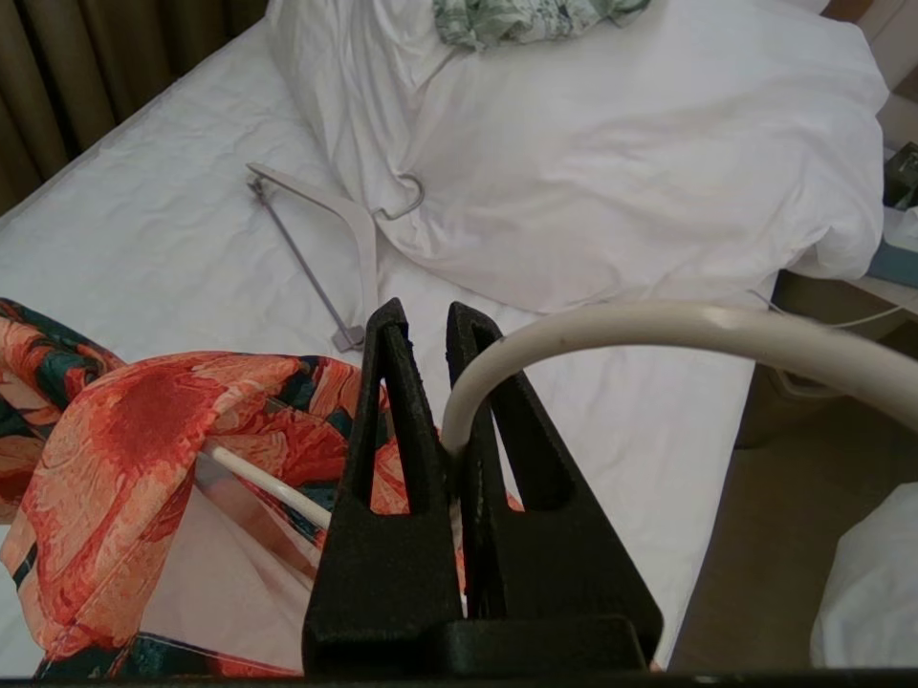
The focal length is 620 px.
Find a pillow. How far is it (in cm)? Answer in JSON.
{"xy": [587, 153], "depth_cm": 88.8}
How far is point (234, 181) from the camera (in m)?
1.102
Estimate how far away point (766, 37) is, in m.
0.904
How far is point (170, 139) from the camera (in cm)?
112.4
